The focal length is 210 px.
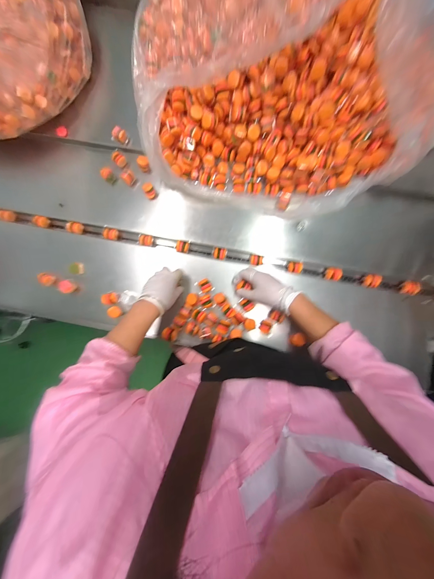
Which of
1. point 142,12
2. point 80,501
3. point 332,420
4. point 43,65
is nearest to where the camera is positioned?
point 80,501

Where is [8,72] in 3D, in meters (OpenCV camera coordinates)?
(-0.481, -0.498, 0.491)

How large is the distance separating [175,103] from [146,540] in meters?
0.702

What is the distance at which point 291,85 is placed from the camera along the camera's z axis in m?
0.480

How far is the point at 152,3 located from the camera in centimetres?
45.2

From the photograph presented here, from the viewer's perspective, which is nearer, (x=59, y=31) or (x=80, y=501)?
(x=80, y=501)

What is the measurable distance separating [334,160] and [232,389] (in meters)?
0.566

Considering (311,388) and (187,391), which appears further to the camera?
(311,388)

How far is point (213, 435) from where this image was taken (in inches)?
8.79

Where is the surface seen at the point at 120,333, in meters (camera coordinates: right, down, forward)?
(-0.180, 0.082, 0.399)

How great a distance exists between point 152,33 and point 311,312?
689mm

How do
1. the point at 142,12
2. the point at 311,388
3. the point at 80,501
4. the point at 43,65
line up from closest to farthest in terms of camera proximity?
the point at 80,501 < the point at 311,388 < the point at 142,12 < the point at 43,65

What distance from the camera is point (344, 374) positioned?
37.2 cm

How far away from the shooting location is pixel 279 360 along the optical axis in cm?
46.6

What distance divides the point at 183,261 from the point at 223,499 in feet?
1.923

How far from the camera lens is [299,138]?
53.5 centimetres

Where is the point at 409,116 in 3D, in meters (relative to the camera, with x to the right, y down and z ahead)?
(0.414, -0.371, 0.458)

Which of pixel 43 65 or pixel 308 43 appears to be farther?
pixel 43 65

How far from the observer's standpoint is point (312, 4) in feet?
1.374

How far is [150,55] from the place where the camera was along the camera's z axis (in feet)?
1.537

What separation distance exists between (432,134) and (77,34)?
0.919 metres

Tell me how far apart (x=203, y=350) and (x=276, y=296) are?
0.668ft

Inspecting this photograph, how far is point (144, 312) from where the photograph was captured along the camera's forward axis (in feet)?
1.468
